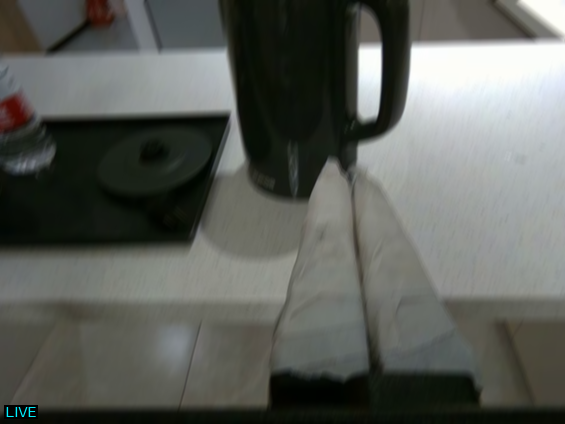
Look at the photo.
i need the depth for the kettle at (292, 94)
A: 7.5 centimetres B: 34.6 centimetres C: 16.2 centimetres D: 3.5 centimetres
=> B
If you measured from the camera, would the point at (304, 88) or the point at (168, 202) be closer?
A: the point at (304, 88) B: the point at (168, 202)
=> A
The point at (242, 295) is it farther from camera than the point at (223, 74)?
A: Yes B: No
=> B
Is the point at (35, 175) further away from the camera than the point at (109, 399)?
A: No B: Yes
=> A
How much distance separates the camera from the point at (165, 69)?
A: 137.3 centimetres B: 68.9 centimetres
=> B
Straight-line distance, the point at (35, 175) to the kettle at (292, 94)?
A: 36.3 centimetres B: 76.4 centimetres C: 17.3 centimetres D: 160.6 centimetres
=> A
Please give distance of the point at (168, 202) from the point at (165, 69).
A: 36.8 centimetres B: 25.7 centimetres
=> A
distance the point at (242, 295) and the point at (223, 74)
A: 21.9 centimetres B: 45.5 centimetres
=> B
